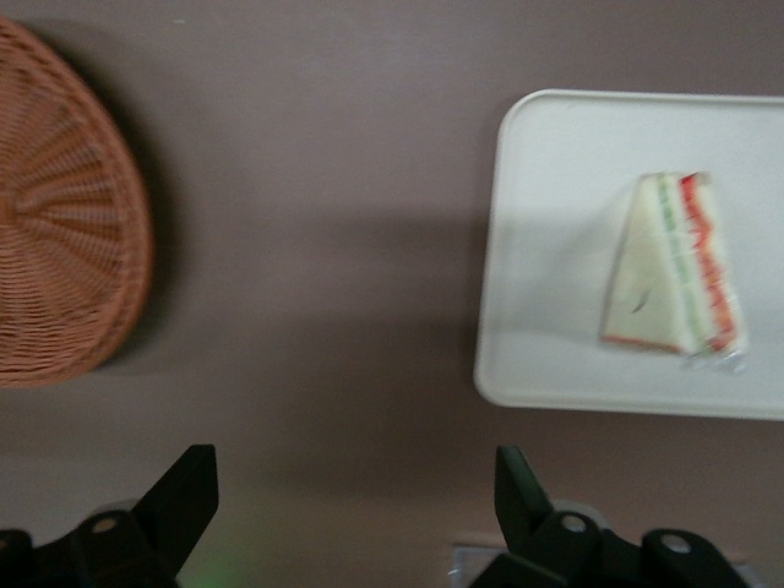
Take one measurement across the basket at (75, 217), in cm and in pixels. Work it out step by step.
Real size ~ 23.0 cm
Edges: (75, 76), (75, 375)
Apparent size = 375 - 76 = 299 px
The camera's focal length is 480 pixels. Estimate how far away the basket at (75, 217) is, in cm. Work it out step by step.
Depth = focal length * real size / apparent size = 480 * 23.0 / 299 = 36.9 cm
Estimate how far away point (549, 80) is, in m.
0.35
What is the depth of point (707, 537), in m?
0.49
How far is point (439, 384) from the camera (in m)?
0.45
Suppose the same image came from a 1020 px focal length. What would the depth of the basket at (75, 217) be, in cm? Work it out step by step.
Depth = focal length * real size / apparent size = 1020 * 23.0 / 299 = 78.5 cm
